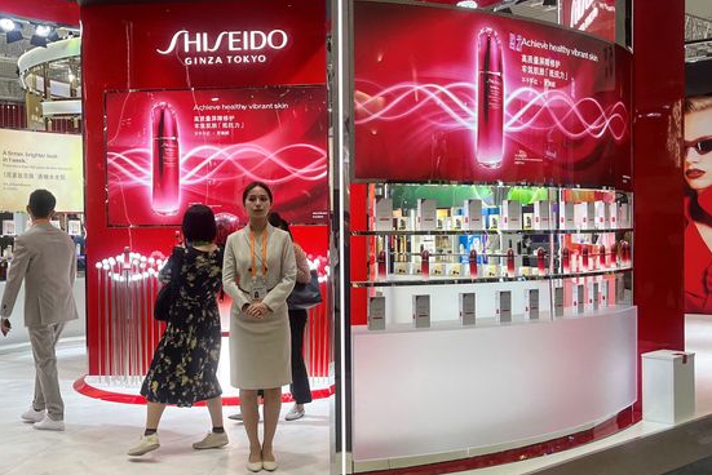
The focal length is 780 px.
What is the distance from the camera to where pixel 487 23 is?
4240 millimetres

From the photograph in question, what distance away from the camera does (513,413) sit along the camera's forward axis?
419cm

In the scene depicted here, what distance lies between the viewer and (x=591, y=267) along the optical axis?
191 inches

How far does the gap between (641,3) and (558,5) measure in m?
2.24

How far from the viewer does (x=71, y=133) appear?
9.17m

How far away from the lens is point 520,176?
4.40 m

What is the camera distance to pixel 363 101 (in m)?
3.81

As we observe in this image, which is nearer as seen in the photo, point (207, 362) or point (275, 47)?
point (207, 362)

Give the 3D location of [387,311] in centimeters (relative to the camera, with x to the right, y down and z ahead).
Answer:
(15, 37, 389)

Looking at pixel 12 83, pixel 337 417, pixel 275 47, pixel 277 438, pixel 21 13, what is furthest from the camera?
pixel 12 83

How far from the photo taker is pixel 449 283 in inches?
161

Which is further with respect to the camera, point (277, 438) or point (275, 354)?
point (277, 438)

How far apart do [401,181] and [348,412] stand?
117 centimetres

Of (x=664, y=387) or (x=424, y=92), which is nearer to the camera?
(x=424, y=92)

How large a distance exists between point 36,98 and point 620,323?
24.7ft

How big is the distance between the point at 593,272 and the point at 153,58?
12.0 feet

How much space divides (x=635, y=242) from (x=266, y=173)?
2.68m

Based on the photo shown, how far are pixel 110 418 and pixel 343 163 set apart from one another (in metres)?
2.63

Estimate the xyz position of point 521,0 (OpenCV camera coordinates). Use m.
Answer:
(1.63, -2.35, 7.92)

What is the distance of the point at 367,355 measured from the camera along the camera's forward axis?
373 centimetres

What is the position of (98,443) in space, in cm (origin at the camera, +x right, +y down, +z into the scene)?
(-150, 120, 445)

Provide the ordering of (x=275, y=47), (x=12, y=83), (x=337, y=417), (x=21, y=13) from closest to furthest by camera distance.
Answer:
(x=337, y=417) → (x=275, y=47) → (x=21, y=13) → (x=12, y=83)

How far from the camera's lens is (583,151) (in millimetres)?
4763
